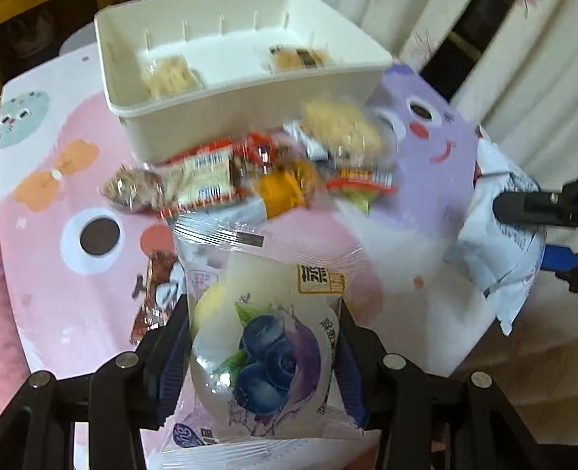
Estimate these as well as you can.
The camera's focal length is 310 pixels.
The depth of pixel (x=298, y=261) is 11cm.
Between pixel (x=303, y=60) and pixel (x=239, y=175), the one that lies farther from the camera is pixel (x=303, y=60).
The white bin at (x=238, y=52) appears at a camera distance of 39cm.
